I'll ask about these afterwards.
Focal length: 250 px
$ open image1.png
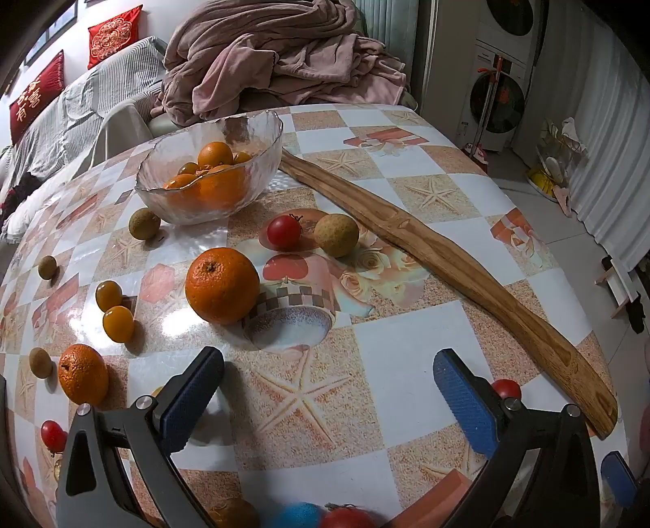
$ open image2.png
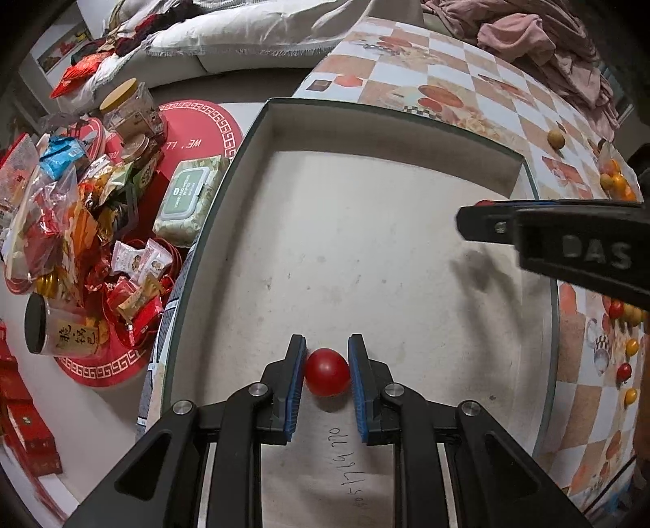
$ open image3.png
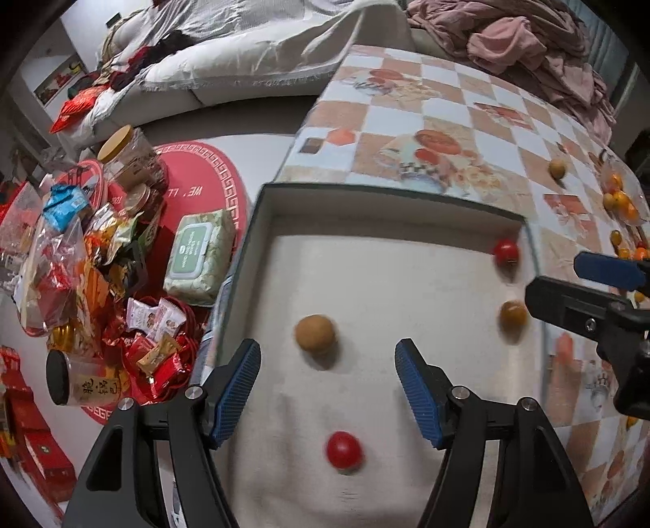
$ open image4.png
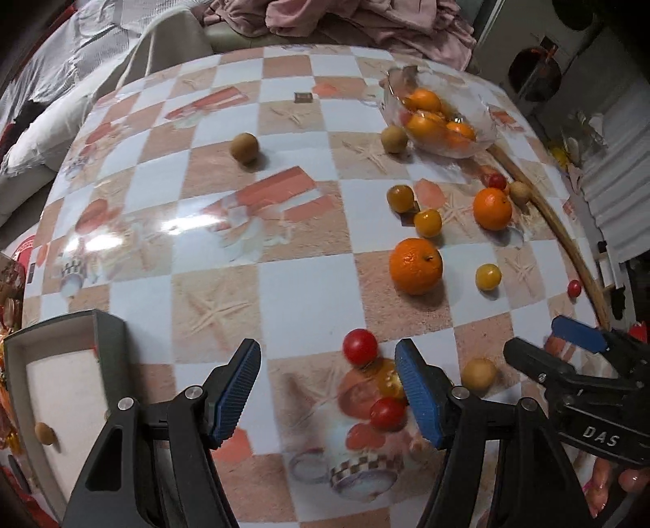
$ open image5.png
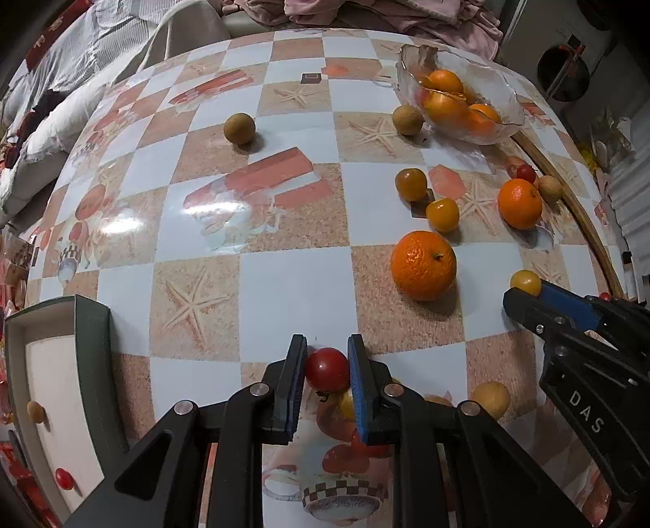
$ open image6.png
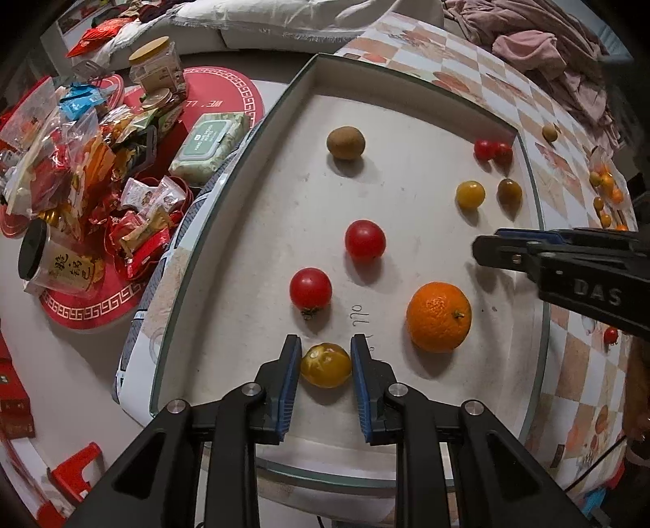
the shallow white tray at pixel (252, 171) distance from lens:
0.142 m
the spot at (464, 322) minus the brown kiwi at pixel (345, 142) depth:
-0.036 m
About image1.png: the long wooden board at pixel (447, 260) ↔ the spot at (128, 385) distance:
0.199 m
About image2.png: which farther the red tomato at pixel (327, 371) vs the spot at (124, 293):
the spot at (124, 293)
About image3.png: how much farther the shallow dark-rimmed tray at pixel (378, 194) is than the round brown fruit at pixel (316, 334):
0.024 m
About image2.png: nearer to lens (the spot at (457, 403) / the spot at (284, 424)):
the spot at (284, 424)
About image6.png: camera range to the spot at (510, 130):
0.165 m
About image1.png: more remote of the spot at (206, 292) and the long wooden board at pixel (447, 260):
the long wooden board at pixel (447, 260)
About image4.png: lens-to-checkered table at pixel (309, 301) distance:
0.161 m
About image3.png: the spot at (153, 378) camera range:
0.306 m
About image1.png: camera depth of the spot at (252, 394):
0.103 m
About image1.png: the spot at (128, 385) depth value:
0.098 m
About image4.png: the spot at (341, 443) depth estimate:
0.135 m
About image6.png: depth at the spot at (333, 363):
0.111 m
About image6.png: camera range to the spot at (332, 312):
0.135 m
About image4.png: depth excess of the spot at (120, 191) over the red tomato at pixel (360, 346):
0.034 m
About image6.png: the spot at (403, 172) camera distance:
0.165 m
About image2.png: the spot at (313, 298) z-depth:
0.139 m
